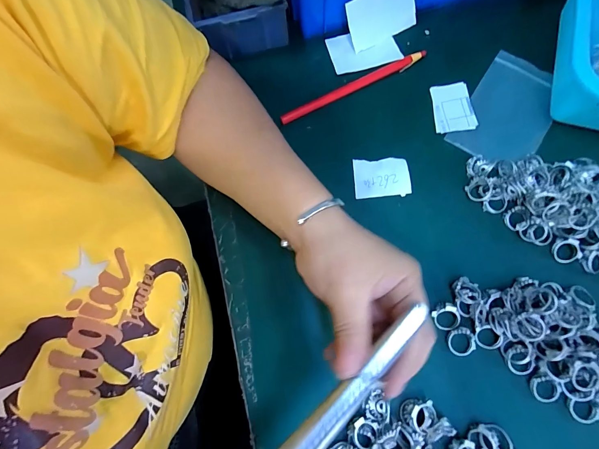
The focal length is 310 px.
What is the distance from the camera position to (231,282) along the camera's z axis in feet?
0.929

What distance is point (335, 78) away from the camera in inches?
12.93

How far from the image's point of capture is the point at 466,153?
29.6cm

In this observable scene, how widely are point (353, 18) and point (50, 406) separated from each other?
1.265ft

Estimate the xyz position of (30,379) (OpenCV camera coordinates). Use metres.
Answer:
(-0.128, 0.074, 0.150)

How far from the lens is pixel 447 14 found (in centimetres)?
34.2

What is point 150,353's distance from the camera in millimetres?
206

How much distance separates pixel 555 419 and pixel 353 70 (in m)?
0.362

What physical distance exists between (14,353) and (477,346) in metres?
0.301

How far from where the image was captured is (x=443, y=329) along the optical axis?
0.856ft

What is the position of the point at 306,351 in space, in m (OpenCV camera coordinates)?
(0.006, 0.106, 0.256)

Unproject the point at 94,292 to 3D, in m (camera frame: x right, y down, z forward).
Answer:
(-0.110, 0.037, 0.170)

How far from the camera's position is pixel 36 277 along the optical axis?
0.143 m

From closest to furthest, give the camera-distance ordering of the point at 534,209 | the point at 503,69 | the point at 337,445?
the point at 337,445
the point at 534,209
the point at 503,69

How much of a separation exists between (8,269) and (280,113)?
0.251m

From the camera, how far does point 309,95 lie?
1.063ft

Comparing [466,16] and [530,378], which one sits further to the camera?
[466,16]

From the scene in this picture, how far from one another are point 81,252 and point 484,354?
0.296 m

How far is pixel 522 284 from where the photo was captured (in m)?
0.259

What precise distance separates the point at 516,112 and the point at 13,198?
0.389 meters

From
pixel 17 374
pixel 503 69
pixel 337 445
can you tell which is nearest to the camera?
pixel 17 374

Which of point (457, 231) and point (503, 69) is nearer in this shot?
point (457, 231)

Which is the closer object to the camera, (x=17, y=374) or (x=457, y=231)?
(x=17, y=374)
